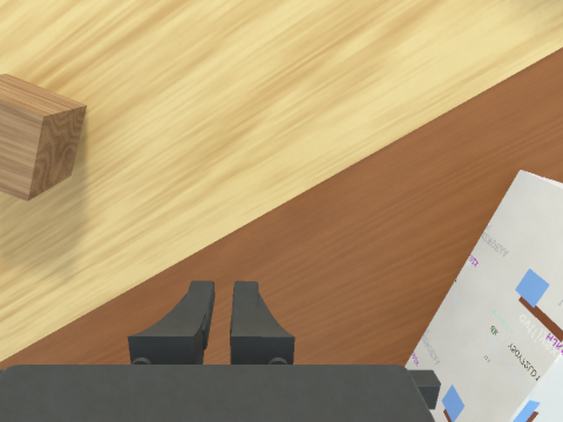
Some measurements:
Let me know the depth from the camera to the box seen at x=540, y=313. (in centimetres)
Around 15.5 cm
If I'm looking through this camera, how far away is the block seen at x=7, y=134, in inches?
Around 5.5 in
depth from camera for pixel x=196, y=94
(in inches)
Around 6.8 in
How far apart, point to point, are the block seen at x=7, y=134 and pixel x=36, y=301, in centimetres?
Around 11.3 cm
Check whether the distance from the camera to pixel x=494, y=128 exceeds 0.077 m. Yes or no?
Yes
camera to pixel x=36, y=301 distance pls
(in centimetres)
Around 21.1 cm
